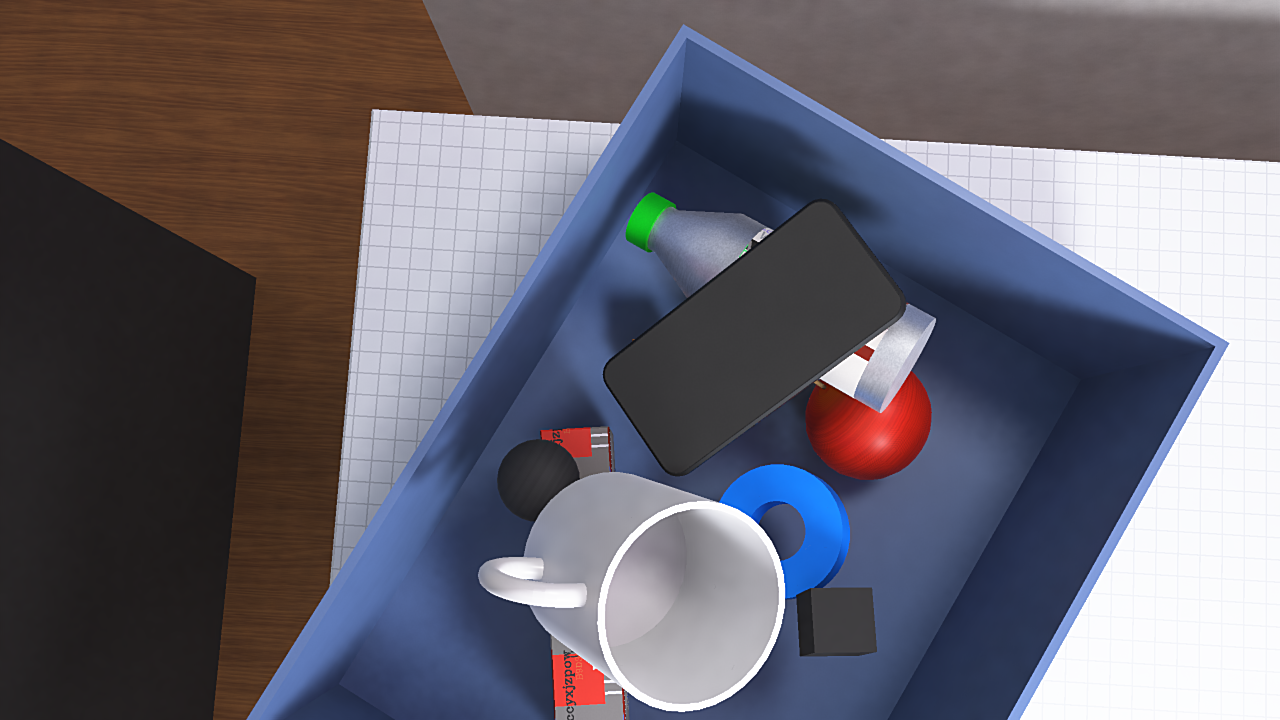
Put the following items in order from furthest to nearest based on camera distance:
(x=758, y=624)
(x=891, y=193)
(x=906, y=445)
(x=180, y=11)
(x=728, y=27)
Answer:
(x=180, y=11) > (x=728, y=27) > (x=906, y=445) > (x=891, y=193) > (x=758, y=624)

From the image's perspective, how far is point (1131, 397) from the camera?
608mm

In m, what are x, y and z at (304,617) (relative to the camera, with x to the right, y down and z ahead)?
(-0.419, 0.321, 1.438)

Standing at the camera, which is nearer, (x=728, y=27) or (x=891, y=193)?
(x=891, y=193)

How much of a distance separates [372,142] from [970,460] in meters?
0.421

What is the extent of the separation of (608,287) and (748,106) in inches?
6.46

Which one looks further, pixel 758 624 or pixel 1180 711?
pixel 1180 711

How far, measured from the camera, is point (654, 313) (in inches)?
28.06

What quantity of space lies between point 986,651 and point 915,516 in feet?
0.385

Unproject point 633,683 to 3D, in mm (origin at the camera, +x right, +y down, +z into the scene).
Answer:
(-3, 143, 511)

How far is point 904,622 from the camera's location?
69.2cm

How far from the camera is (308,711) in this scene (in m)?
0.614

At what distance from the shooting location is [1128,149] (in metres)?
1.170

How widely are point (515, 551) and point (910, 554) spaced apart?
0.783ft

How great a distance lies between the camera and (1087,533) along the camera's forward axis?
0.559 meters

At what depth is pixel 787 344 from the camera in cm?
56.7

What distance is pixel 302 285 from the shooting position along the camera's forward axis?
1.485 meters
